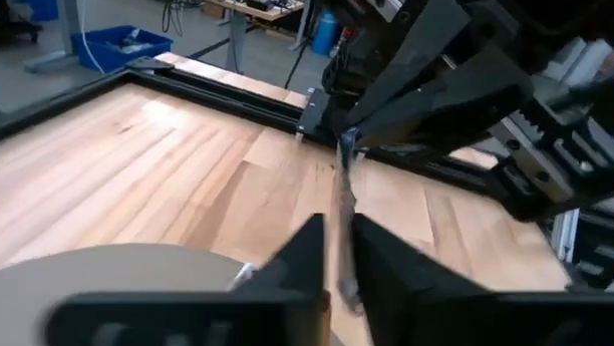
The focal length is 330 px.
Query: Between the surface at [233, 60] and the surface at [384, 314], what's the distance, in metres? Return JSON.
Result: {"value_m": 2.115}
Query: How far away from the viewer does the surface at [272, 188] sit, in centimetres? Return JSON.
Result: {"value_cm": 42.2}
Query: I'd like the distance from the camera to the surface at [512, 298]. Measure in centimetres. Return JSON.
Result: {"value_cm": 3.5}
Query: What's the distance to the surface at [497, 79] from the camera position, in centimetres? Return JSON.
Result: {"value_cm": 13.5}
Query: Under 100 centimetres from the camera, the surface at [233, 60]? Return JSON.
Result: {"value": false}
